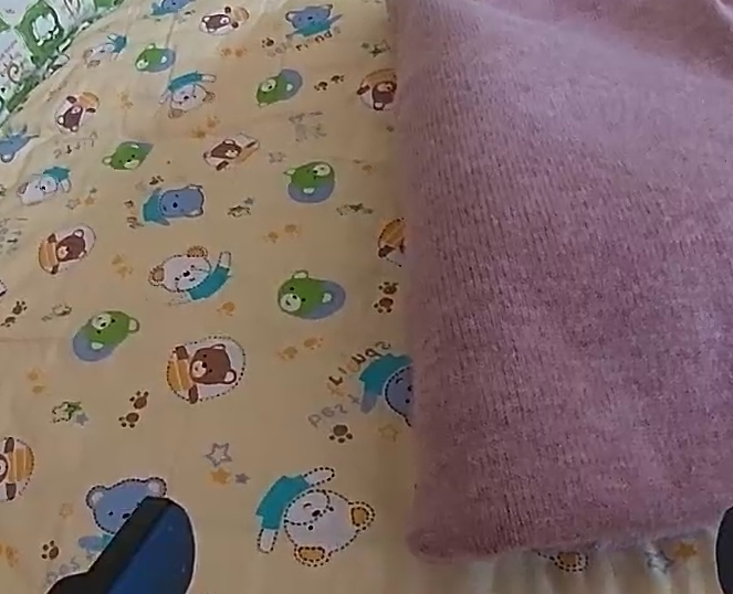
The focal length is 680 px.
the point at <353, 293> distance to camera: 0.281 meters
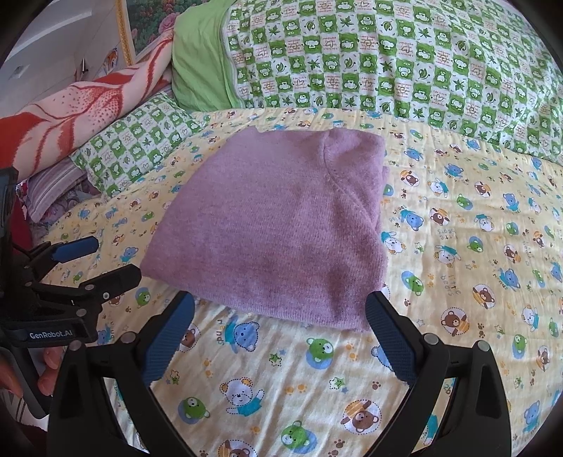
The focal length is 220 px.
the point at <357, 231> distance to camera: 0.156 meters
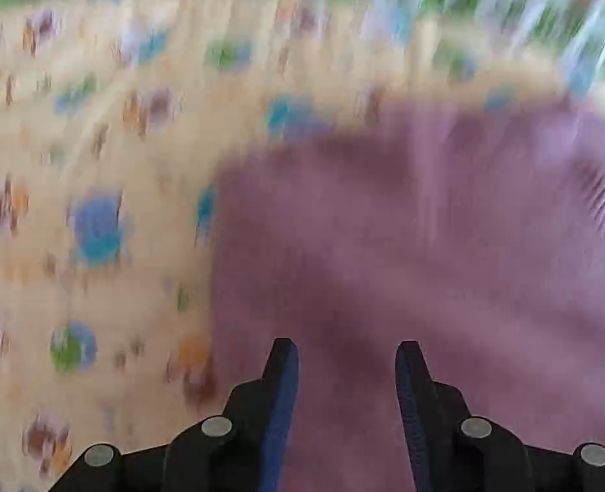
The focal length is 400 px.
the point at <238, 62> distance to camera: 0.203 meters
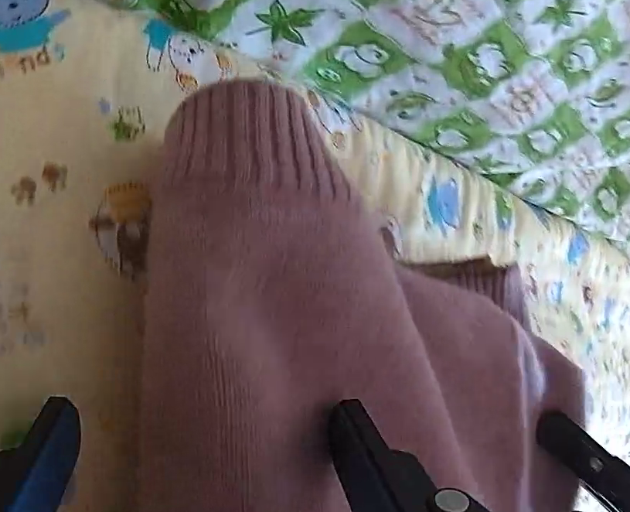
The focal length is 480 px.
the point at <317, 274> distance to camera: 0.128 meters
